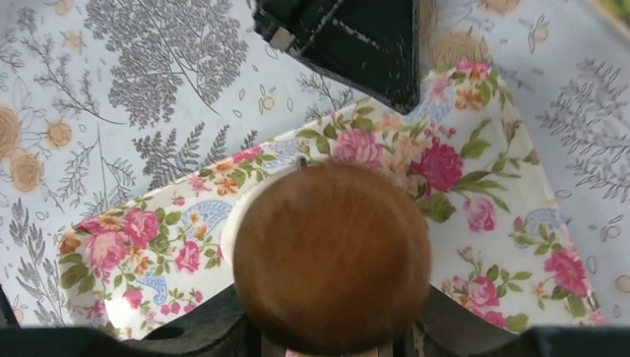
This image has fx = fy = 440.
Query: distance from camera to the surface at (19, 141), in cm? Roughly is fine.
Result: 33cm.
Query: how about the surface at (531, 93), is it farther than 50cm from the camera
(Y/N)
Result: N.
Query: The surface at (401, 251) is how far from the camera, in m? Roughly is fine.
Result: 0.08m.
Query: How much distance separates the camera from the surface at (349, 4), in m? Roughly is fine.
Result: 0.19m.
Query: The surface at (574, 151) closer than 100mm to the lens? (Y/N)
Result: N.
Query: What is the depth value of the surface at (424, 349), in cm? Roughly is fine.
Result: 7cm.
